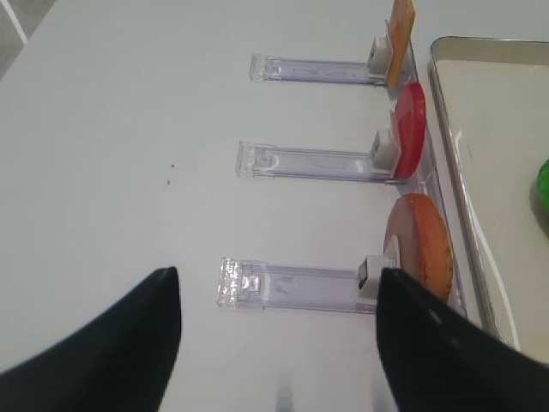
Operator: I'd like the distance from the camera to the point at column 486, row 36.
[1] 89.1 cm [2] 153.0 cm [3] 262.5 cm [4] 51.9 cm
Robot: 4
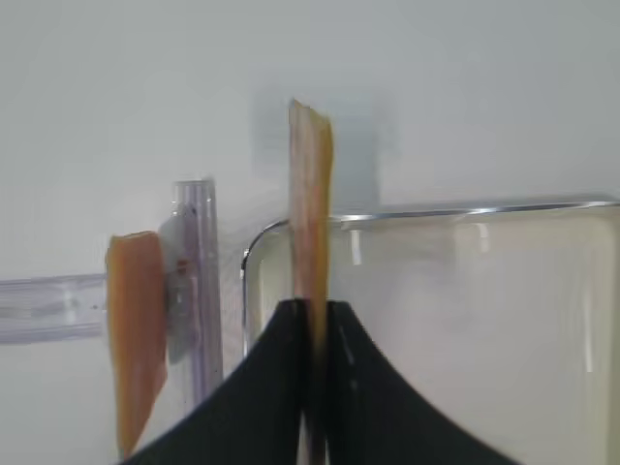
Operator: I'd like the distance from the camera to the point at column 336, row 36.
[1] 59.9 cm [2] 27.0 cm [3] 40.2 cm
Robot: 2
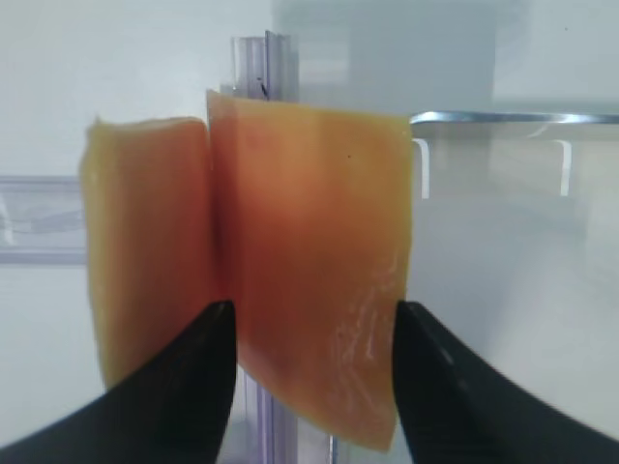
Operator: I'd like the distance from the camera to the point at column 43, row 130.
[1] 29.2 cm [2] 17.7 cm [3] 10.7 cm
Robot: 2
